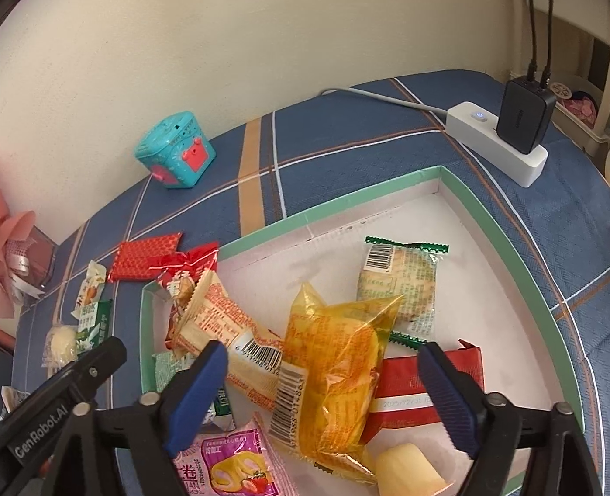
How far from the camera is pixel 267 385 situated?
138mm

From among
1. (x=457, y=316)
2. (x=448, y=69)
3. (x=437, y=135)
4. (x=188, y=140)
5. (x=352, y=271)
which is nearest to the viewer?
(x=457, y=316)

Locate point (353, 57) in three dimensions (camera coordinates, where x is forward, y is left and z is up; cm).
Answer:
(32.7, -6.8, 28.9)

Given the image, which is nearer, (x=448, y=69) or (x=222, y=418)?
(x=222, y=418)

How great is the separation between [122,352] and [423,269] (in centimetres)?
19.9

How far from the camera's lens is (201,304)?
0.510 ft

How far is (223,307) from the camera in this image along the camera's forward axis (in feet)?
0.512

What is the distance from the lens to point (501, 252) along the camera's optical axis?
0.500 ft

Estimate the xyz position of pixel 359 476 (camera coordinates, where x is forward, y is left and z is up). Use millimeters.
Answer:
(98, -26, -116)

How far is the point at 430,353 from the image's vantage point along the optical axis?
0.089m

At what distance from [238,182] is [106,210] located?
0.336 metres

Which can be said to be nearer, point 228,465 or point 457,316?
point 228,465

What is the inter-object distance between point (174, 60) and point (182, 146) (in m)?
0.146

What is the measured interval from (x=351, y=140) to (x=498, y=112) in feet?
0.716

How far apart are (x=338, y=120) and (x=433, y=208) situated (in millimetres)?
177

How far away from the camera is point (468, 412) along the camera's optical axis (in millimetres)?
56

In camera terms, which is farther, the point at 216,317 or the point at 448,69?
the point at 448,69

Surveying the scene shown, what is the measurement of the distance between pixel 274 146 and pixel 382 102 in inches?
6.22

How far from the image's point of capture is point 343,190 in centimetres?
24.3

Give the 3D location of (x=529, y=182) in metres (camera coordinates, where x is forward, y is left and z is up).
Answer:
(0.186, -0.215, 0.070)

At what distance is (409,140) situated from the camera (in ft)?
0.851

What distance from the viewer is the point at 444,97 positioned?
11.62 inches

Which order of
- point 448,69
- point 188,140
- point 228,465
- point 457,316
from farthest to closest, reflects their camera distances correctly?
point 448,69 > point 188,140 > point 457,316 > point 228,465
